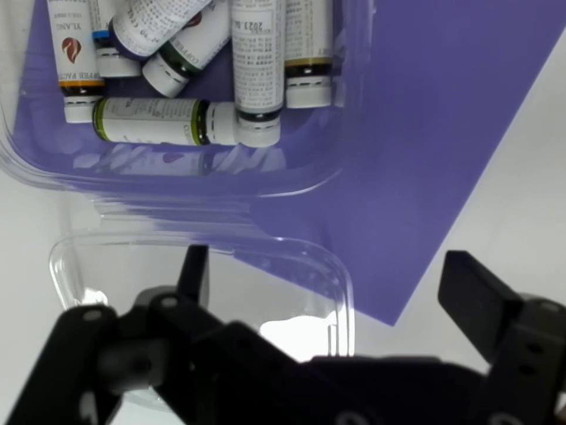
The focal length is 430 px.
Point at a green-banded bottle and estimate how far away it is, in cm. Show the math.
Location: (149, 120)
Opposite edges: (165, 143), (166, 99)
Span in the image = √((166 − 165)² + (143 − 99)²) = 44 px
True span ≈ 2.3 cm
Depth = focal length × true span ÷ span in the image = 430 × 2.3 ÷ 44 = 22.5 cm
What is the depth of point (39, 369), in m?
0.090
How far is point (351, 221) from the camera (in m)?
0.239
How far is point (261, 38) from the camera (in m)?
0.186
